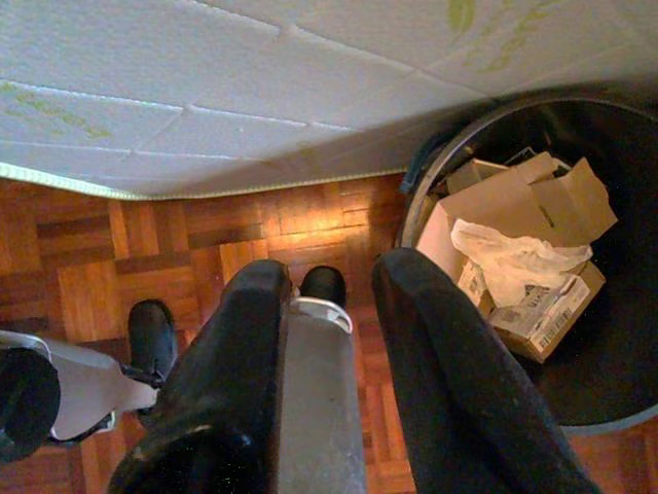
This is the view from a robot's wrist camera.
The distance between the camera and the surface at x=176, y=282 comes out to 68 cm.
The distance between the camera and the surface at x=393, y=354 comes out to 8 cm.
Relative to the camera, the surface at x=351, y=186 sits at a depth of 67 cm.
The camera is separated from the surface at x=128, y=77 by 25 cm.
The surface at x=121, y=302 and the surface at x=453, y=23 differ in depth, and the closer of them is the surface at x=453, y=23.
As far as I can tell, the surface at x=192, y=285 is 68 cm from the camera.
